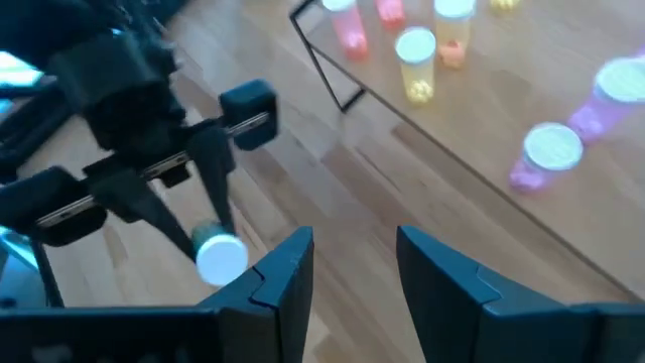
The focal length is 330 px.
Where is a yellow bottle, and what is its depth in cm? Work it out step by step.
Location: (415, 45)
Edge pixels: (401, 66), (433, 66)
Span in the image = 433 − 401 = 32 px
Physical span ≈ 2.3 cm
Distance = focal length × physical span ÷ span in the image = 330 × 2.3 ÷ 32 = 23.7 cm
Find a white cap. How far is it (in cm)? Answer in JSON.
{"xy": [554, 149], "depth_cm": 17.5}
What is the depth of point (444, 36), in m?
0.248
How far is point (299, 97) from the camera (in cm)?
50.3
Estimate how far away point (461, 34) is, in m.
0.241
